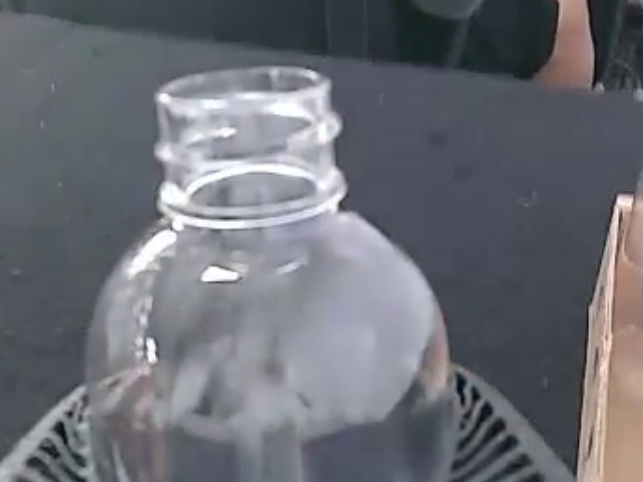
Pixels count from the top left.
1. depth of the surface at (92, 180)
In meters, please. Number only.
0.368
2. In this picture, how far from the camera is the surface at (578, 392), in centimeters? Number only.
27.5
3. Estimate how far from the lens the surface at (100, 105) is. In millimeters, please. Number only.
409
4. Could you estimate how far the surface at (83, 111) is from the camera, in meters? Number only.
0.407
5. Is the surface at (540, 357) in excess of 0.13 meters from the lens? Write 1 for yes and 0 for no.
1
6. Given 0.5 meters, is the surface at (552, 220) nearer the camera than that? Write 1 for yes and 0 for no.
1
